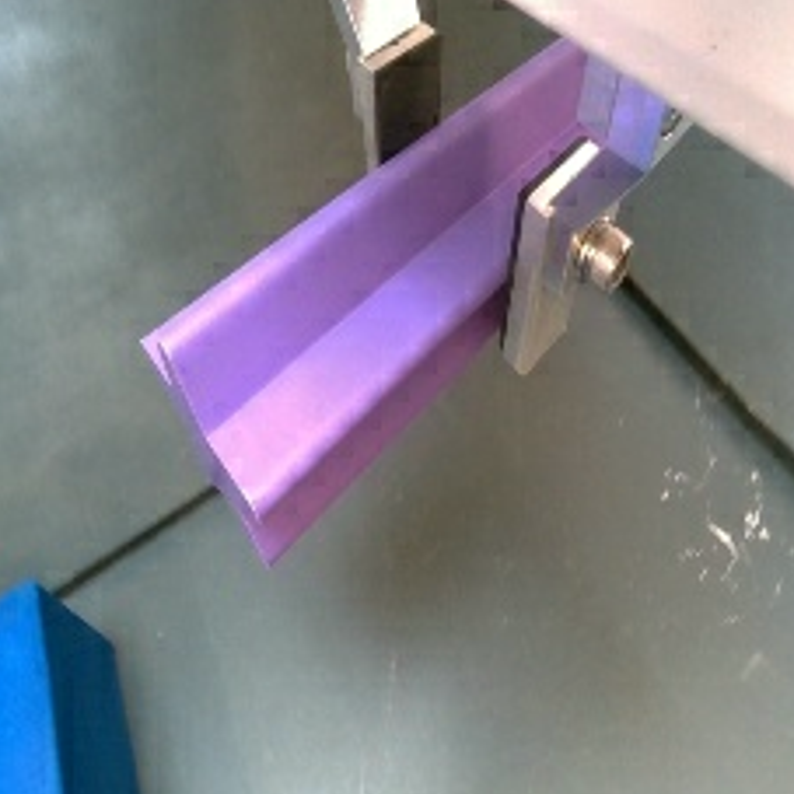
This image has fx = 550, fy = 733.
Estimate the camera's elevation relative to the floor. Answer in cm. 21.2 centimetres
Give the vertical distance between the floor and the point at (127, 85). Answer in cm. 10.0 centimetres
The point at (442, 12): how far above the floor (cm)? 8.7 centimetres
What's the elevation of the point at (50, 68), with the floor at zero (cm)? 10.9 centimetres
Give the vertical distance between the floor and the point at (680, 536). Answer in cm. 0.0 centimetres
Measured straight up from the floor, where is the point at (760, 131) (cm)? 17.5 centimetres
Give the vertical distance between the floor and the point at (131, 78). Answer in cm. 10.1 centimetres
